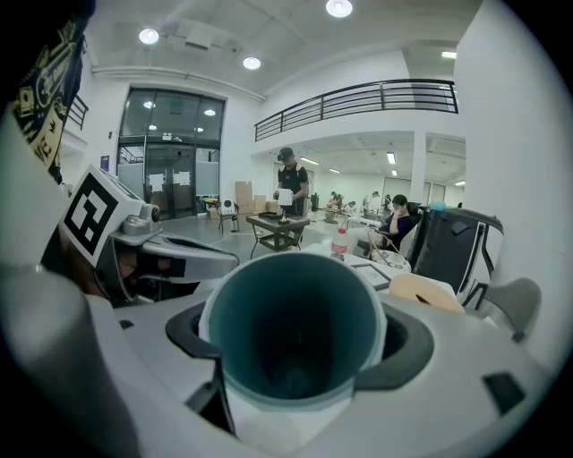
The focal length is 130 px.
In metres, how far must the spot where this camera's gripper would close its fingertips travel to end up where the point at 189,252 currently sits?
0.096

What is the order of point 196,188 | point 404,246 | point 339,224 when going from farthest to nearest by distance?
point 339,224 → point 196,188 → point 404,246

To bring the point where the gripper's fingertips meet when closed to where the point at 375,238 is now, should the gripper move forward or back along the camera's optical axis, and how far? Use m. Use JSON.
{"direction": "forward", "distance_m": 1.275}

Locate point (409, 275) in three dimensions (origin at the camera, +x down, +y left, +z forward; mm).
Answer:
(138, -342, 301)

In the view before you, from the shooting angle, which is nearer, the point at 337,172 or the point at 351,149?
the point at 351,149

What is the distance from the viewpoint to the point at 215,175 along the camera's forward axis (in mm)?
4576

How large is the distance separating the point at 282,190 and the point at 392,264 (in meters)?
1.290

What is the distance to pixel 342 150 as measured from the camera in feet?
12.557

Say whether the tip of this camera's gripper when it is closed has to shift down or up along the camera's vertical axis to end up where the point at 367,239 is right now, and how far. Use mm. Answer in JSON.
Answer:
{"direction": "down", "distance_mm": 98}

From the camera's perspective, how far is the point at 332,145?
355.8cm

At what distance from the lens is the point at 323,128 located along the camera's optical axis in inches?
109.68

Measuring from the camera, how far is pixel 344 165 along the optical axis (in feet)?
17.888

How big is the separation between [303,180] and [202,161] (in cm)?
446.9

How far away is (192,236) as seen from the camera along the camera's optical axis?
8.681 ft

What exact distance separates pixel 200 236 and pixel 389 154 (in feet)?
16.532

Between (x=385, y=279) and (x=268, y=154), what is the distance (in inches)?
237.61

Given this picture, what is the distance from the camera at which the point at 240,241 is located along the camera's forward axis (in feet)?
8.393

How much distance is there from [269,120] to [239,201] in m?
3.286

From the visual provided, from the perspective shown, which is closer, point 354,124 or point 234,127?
point 354,124

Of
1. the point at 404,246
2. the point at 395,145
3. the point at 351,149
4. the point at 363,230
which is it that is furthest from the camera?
the point at 351,149

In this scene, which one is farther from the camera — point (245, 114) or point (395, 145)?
point (245, 114)

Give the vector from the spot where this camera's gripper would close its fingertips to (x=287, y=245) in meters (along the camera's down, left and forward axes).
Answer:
(0.176, 0.020, 1.539)

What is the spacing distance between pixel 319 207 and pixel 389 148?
4.214 metres

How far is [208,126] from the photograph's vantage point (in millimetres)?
3809

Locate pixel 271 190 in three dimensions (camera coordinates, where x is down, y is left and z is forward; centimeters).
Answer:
(-175.7, 87.3, 627.6)

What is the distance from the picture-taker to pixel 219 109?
12.613ft

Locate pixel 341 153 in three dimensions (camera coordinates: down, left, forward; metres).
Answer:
(-2.510, -1.752, 4.123)
